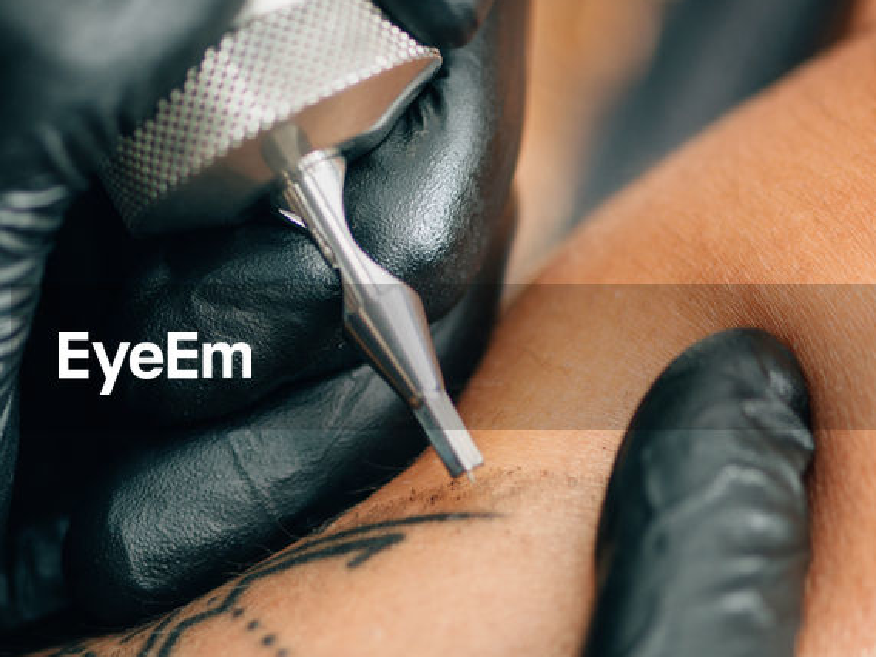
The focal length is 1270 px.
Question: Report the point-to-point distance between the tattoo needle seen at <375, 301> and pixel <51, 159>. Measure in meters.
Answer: About 0.038 metres

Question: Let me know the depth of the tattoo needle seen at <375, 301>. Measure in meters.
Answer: About 0.140 metres

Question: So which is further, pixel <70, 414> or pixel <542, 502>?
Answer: Pixel <70, 414>

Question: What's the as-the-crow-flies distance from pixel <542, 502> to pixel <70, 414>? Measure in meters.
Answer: About 0.074 metres

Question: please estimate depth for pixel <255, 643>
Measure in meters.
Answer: About 0.143 metres

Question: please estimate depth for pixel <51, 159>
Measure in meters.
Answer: About 0.132 metres

